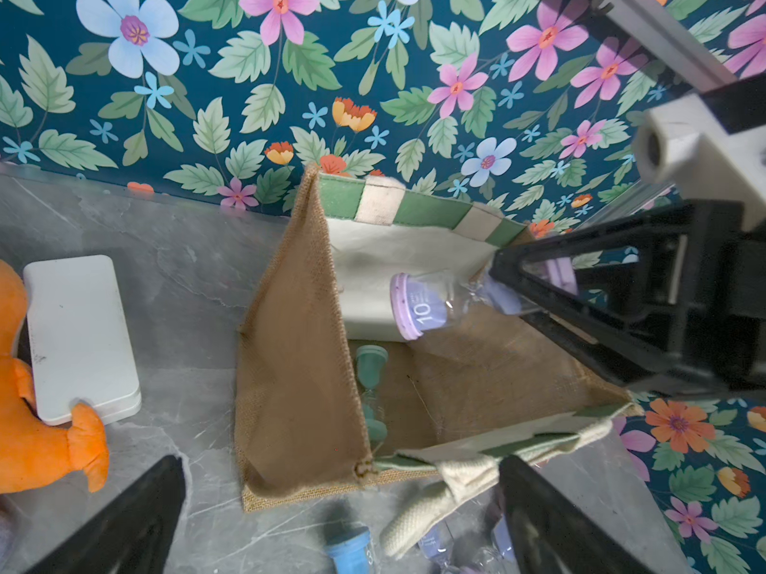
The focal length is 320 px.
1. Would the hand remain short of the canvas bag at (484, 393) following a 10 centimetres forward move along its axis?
Yes
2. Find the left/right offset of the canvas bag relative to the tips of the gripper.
Right by 15.9 centimetres
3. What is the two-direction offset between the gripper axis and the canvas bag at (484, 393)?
Right by 15.9 centimetres, down by 18.0 centimetres
